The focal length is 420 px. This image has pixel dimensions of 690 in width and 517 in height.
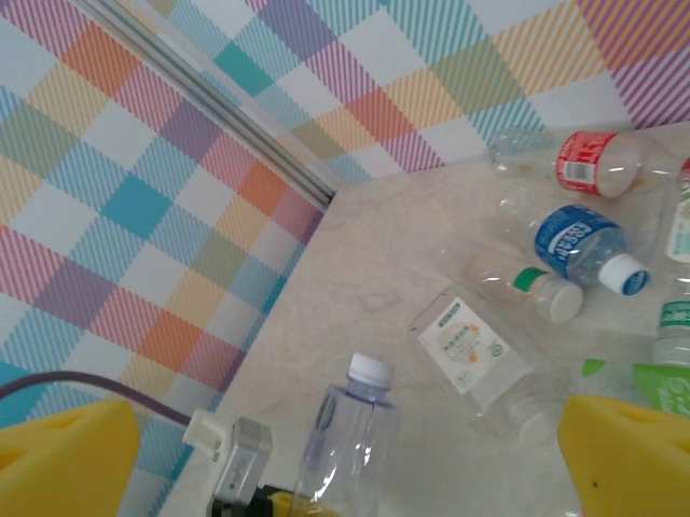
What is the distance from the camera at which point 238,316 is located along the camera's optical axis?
0.844 metres

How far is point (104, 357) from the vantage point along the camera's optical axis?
0.701 m

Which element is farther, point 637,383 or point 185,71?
point 185,71

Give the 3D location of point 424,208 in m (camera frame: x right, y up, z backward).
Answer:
(0.129, 0.079, -0.646)

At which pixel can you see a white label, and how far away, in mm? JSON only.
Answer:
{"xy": [469, 345], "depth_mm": 394}

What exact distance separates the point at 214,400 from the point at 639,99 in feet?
2.628

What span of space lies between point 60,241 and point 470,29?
0.656m

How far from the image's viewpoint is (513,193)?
49.0 cm

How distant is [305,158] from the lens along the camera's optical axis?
864 millimetres

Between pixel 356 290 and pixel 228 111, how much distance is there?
0.430m

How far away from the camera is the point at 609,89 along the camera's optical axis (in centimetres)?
43.7

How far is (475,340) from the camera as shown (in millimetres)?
390

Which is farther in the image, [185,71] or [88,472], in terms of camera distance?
[185,71]

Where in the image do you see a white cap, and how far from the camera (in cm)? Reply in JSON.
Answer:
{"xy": [370, 369], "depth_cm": 31.1}

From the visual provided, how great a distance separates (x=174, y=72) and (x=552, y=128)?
623mm

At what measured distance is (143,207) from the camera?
2.414ft

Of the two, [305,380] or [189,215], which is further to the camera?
[189,215]

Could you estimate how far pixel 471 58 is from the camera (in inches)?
18.96

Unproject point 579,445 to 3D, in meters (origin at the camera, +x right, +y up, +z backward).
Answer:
(0.049, -0.038, -0.086)
